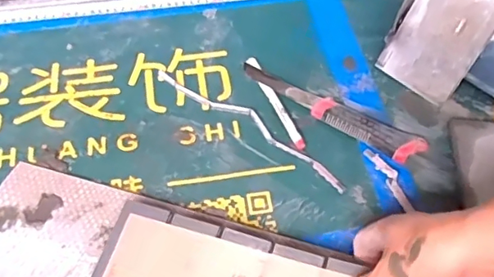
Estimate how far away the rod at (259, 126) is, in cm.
60.6
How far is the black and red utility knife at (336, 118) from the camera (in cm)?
61.6
